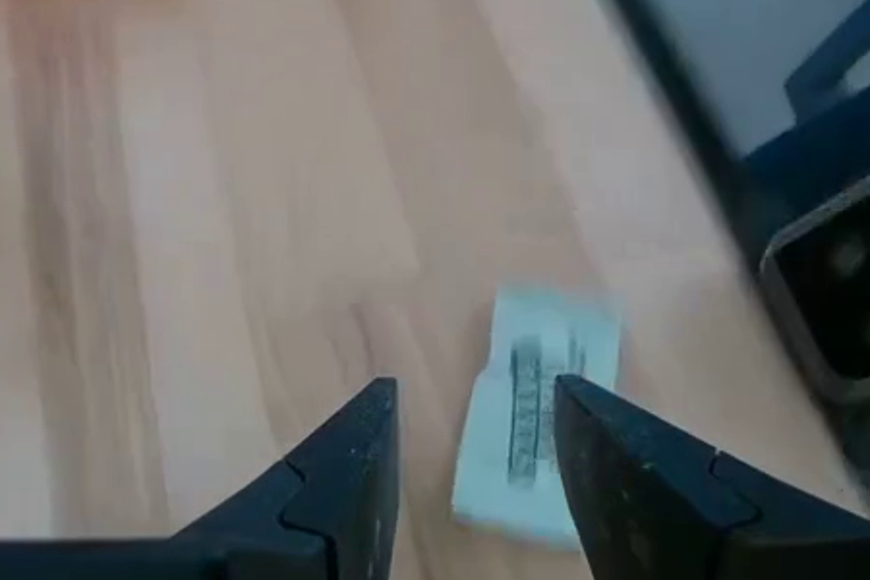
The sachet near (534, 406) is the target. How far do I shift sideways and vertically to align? Roughly 0.019 meters right and 0.025 meters down.
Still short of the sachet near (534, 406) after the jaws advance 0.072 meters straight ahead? no
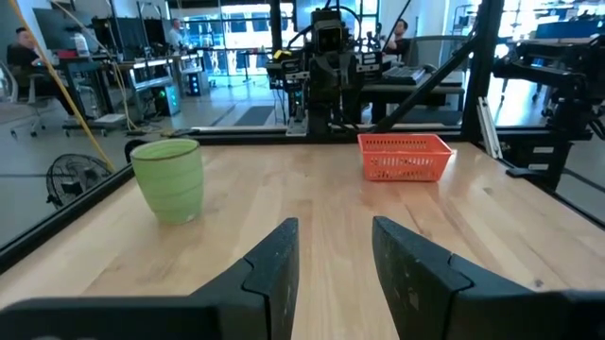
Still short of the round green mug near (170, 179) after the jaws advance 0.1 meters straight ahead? yes
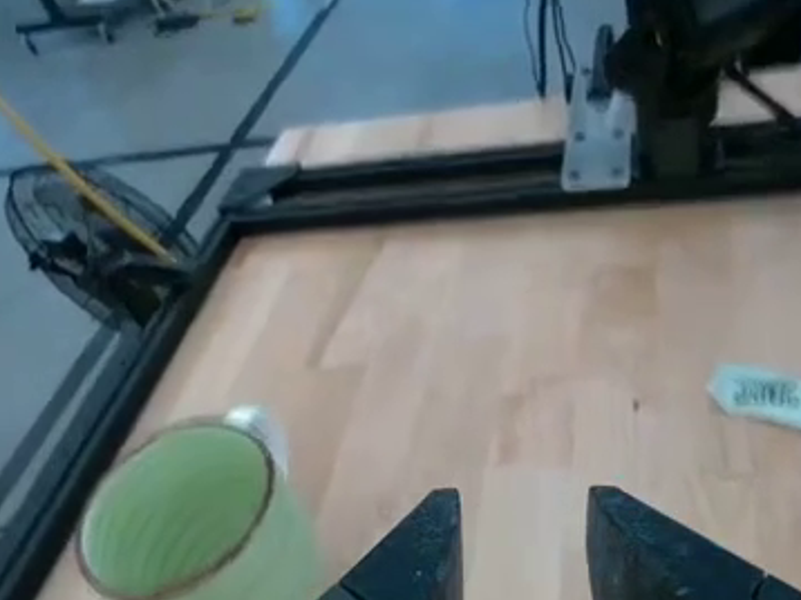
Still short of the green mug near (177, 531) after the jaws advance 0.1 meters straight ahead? yes
